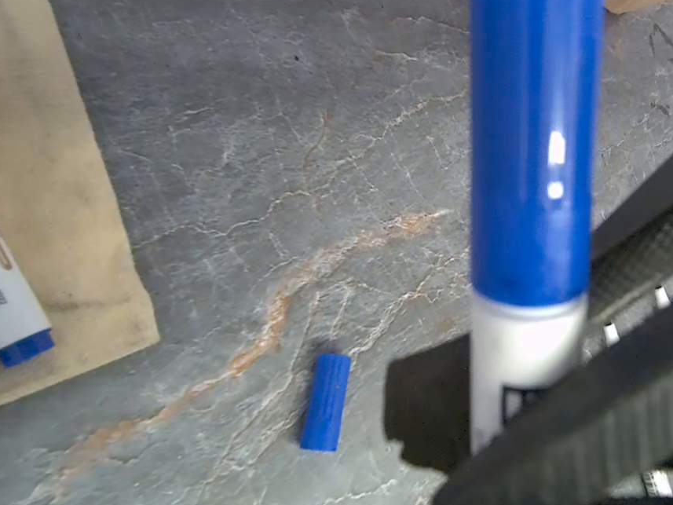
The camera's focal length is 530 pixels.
> Distance of the surface at [77, 232] from the lens? Give it in cm.
20.6 centimetres
> i need the depth for the surface at [11, 71]
Give it in cm.
20.4 centimetres
> Is the held pen near [524, 344] at less than 3 centimetres from the camera?
No
> Give an estimate of the distance between the surface at [131, 485] and the held pen near [524, 344]. Give it in cm.
18.0 centimetres
> Work out how far the surface at [177, 156] is from the surface at [77, 232]. Give it in cm.
4.2 centimetres
> The surface at [244, 356] closer than 50 centimetres to the lens?
Yes
